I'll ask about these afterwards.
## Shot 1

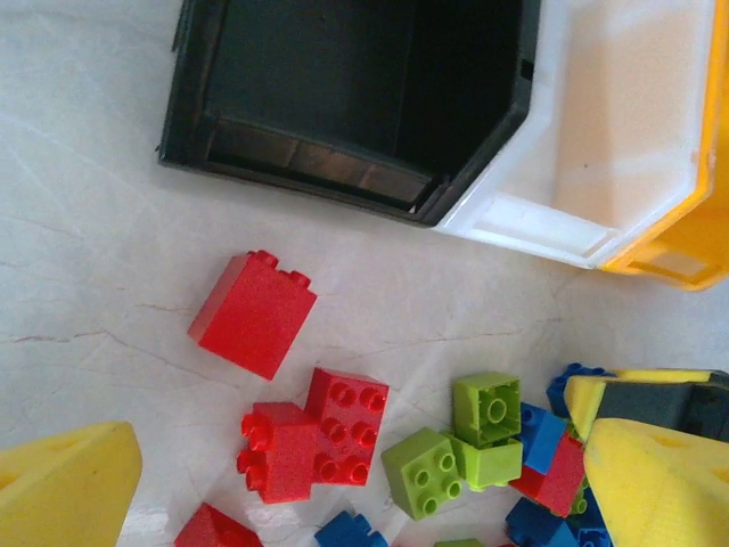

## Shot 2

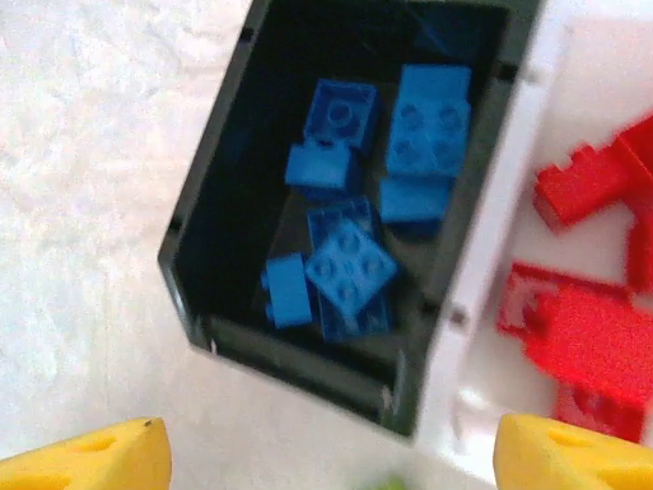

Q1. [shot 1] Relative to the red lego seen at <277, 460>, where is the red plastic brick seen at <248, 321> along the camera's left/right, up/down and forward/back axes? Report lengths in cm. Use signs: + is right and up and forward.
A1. -0.9, +5.5, -0.6

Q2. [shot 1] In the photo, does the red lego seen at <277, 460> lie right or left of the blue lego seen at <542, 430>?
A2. left

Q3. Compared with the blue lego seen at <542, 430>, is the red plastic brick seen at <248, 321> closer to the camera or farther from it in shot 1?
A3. closer

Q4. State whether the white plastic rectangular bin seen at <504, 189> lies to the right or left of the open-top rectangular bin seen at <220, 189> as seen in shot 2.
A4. right

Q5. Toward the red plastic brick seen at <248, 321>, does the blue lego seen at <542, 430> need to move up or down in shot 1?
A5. up

